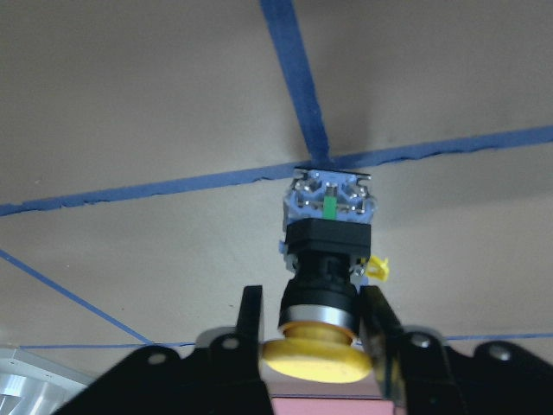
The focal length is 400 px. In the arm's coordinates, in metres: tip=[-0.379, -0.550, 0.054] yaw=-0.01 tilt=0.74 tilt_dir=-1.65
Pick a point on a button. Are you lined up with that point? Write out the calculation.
Button: pixel (328, 233)
Where the gripper would land if it went straight down: (312, 304)
Offset right in the picture ≈ 0.005 m
Offset up in the picture ≈ 0.024 m
Picture right, in the arm's axes = (cos(yaw), sin(yaw)) = (cos(-0.01), sin(-0.01)) = (1.000, -0.010)
Picture up, in the arm's axes = (-sin(yaw), cos(yaw)) = (0.010, 1.000)
Move = offset right · picture right + offset up · picture up = 0.005 · (1.000, -0.010) + 0.024 · (0.010, 1.000) = (0.005, 0.024) m
Target = tip + move = (-0.379, -0.550) + (0.005, 0.024) = (-0.374, -0.526) m
Length of the move = √(0.005² + 0.024²) = 0.025 m
Lined up (within 0.02 m)? 0.025 ≥ 0.02, so no
